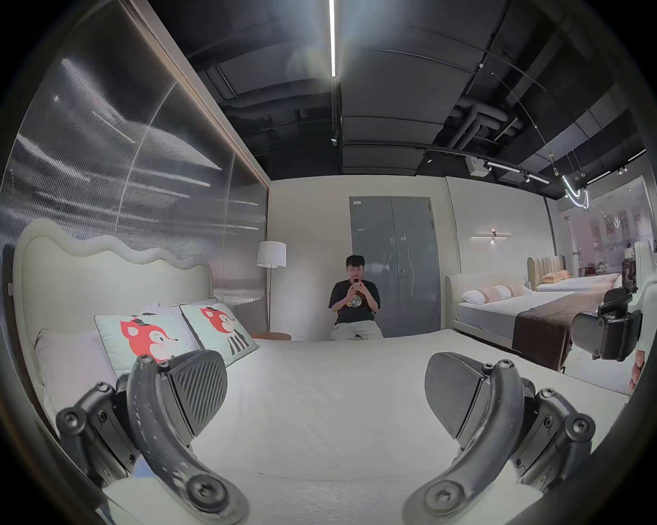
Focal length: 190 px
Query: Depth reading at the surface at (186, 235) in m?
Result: About 1.26 m
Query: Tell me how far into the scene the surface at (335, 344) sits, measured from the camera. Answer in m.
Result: About 1.27 m
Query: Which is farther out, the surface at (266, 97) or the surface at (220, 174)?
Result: The surface at (266, 97)
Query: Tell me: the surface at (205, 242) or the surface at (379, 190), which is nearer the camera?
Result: The surface at (205, 242)
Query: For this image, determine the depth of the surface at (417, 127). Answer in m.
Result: About 1.93 m
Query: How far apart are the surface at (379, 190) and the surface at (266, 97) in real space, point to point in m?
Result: About 2.36 m
